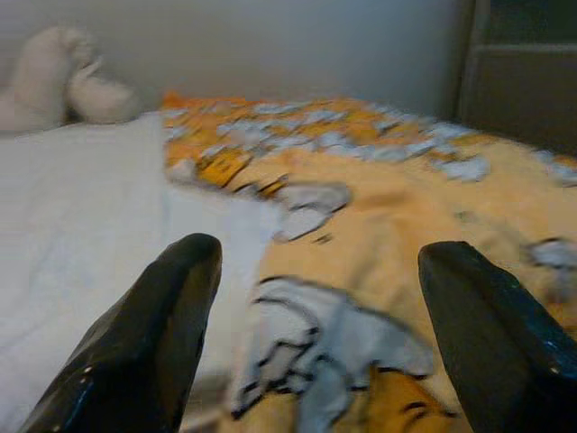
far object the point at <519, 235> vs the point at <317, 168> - the point at <317, 168>
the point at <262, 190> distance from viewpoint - 25 inches
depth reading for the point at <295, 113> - 48 inches
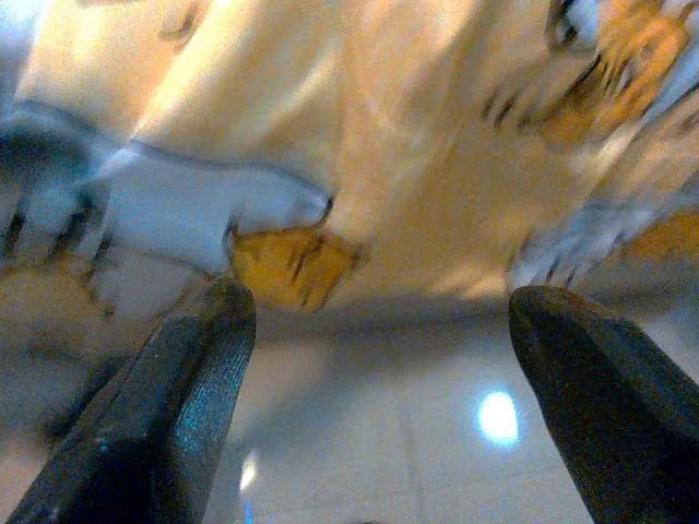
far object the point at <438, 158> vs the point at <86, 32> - the point at <438, 158>
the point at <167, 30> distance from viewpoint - 9 inches
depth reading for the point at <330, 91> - 10 inches
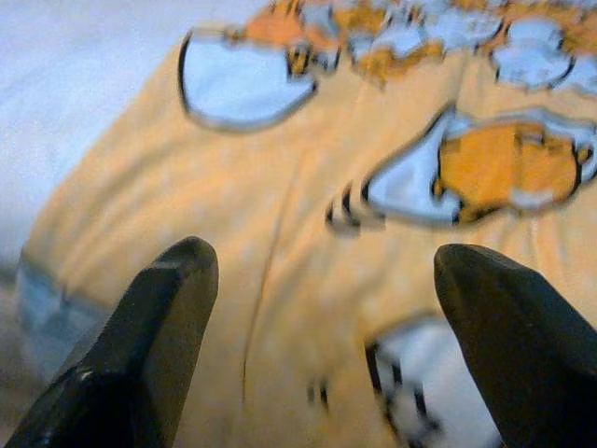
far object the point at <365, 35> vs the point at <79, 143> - the point at <365, 35>
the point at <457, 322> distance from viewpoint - 4 inches
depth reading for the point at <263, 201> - 11 inches
